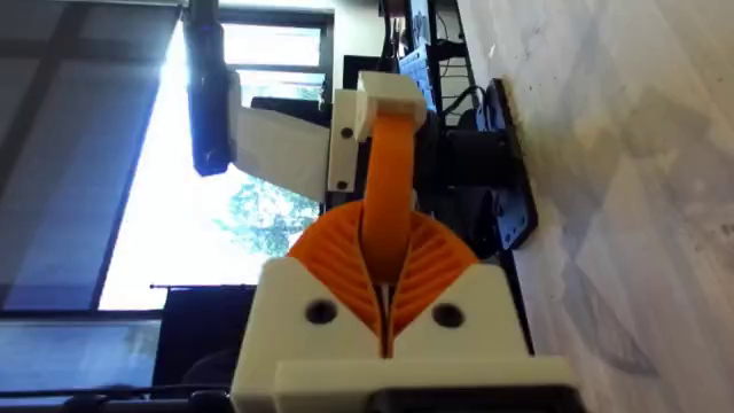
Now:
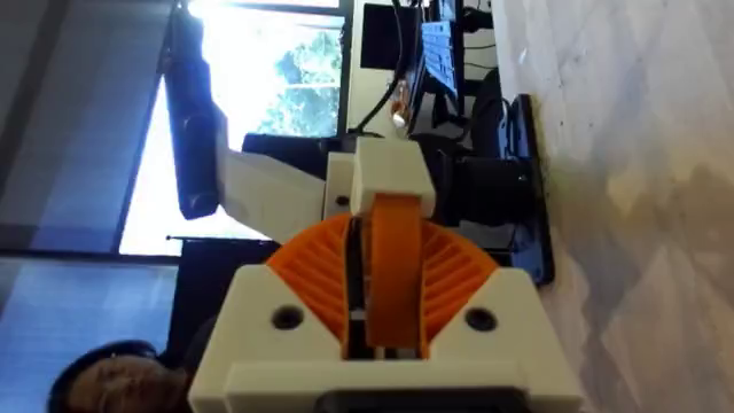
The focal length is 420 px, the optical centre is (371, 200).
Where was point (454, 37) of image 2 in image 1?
[429, 61]
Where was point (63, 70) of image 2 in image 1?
[51, 132]
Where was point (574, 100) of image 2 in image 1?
[538, 64]
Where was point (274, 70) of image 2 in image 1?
hidden
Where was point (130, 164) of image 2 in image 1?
[114, 218]
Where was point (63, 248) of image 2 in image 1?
[38, 306]
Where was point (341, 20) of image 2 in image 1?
[321, 76]
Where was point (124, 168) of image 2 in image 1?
[107, 222]
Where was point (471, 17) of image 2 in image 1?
[444, 46]
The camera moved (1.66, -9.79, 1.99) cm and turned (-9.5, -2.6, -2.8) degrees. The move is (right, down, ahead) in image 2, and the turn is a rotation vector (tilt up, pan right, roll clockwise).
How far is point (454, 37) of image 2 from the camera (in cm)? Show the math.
Match in image 1: (429, 61)
Lens distortion: small
Without the rotation = (429, 61) rotated by (9.5, 2.6, 2.8) degrees = (463, -19)
Shift in y = -19 − 37 = -56 px
Pixels from centre = -19 − 200 = -219 px
Depth = (focal length × move down − pixels from centre × move ahead) ÷ shift = (420 × (-9.79) − (-219) × 1.99) ÷ (-56) = (-4111.8 − (-435.81)) ÷ (-56) = -3675.99 ÷ (-56) = 65.6 cm
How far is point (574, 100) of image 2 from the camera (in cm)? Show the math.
Match in image 1: (538, 64)
Lens distortion: small
Without the rotation = (538, 64) rotated by (9.5, 2.6, 2.8) degrees = (582, -12)
Shift in y = -12 − 100 = -112 px
Pixels from centre = -12 − 200 = -212 px
Depth = (focal length × move down − pixels from centre × move ahead) ÷ shift = (420 × (-9.79) − (-212) × 1.99) ÷ (-112) = (-4111.8 − (-421.88)) ÷ (-112) = -3689.92 ÷ (-112) = 32.9 cm
